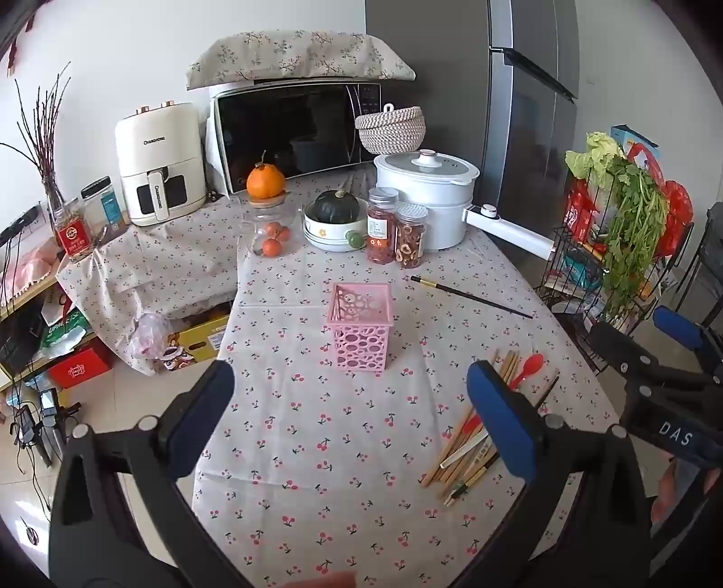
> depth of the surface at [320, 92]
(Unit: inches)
22.4 inches
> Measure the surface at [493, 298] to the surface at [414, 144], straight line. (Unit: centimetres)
38.7 centimetres
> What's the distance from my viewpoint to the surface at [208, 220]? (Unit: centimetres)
63.5 centimetres
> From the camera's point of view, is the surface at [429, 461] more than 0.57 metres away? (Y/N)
N
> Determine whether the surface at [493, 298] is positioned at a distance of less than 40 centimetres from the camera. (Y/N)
N
